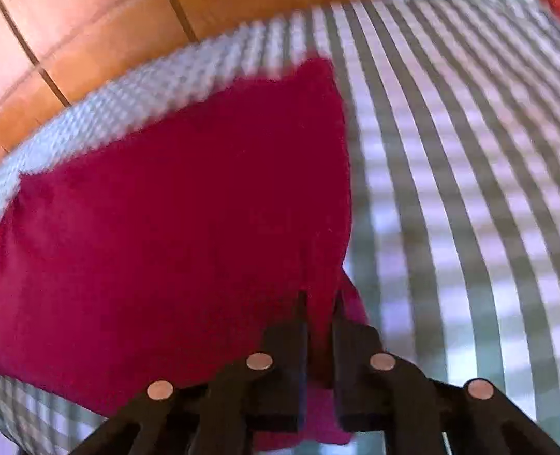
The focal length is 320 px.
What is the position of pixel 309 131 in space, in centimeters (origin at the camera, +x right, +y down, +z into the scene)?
(2.1, -7.2, 23.1)

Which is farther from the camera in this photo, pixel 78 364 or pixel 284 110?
pixel 284 110

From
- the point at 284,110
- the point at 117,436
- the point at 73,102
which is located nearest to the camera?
the point at 117,436

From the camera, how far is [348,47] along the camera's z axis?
0.313m

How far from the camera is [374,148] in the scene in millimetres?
216

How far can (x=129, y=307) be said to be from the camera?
0.194m

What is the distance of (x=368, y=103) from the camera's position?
24.6 centimetres

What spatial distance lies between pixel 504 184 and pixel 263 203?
6.28 inches

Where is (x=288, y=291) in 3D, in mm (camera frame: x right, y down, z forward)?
(4, 34, 167)

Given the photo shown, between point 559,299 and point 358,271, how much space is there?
0.381 ft

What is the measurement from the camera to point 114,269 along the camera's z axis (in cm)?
21.6

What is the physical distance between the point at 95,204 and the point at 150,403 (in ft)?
0.829

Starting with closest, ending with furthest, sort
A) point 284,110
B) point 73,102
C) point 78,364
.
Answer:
1. point 78,364
2. point 284,110
3. point 73,102

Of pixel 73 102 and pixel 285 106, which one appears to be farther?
pixel 73 102

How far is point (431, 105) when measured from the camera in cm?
22.6

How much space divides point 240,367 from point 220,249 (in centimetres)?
12.4

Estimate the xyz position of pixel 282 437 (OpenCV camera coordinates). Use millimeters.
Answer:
(-1, 96, 124)

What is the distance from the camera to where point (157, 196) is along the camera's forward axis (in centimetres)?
24.1

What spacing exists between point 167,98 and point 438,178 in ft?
1.122

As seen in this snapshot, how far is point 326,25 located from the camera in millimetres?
373

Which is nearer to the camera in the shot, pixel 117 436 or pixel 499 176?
pixel 117 436

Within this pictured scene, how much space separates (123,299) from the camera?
19.9 centimetres

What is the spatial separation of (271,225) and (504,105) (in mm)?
214
